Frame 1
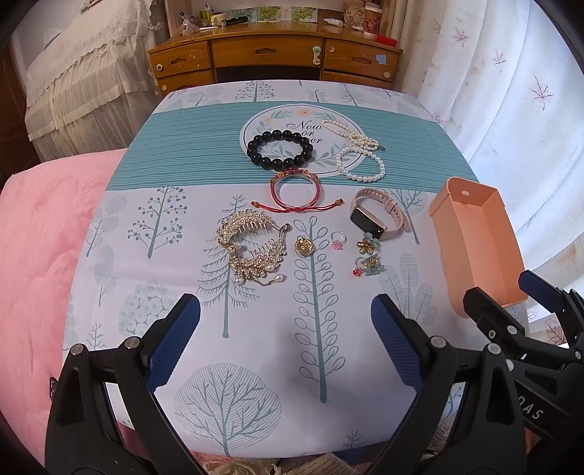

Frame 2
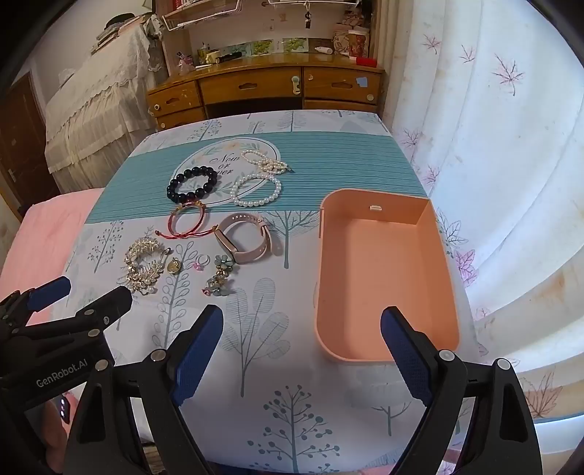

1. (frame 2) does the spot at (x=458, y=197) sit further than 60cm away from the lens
no
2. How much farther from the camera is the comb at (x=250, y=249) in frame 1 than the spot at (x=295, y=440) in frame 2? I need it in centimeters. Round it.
9
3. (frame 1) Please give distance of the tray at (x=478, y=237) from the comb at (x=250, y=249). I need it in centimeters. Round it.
32
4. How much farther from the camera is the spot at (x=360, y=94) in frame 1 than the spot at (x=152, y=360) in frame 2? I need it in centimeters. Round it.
37
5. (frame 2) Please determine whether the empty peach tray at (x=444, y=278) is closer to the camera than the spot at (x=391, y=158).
yes
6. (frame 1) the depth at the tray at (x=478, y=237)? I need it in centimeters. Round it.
24
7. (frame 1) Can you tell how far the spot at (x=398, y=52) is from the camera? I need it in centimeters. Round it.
65
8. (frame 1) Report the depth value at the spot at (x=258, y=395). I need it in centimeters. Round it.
15
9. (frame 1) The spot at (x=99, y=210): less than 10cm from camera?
no
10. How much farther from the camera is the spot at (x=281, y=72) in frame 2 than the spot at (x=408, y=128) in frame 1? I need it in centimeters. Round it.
36
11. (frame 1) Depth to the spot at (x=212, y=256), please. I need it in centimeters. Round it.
22
